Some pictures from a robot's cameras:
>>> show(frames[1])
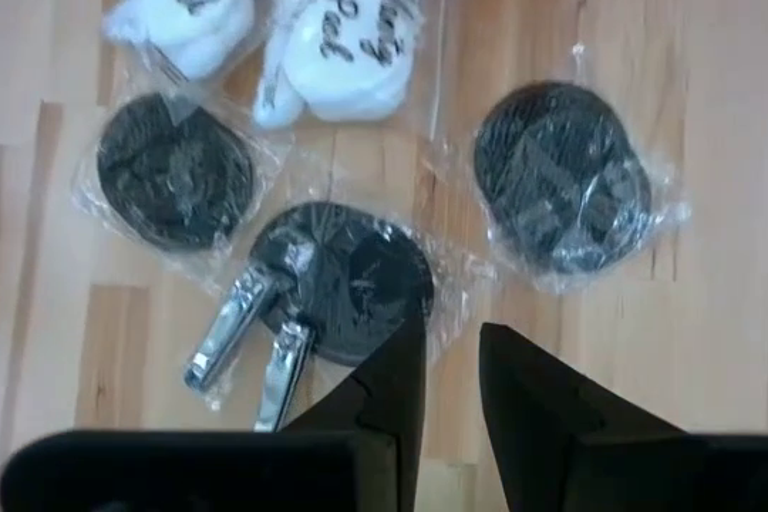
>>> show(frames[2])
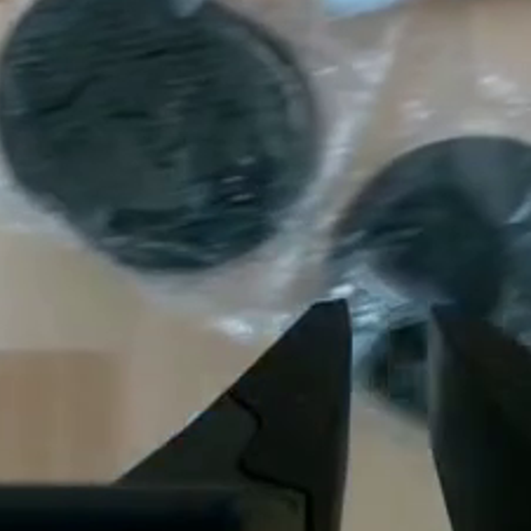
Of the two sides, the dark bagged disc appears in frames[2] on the left.
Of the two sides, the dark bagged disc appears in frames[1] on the right.
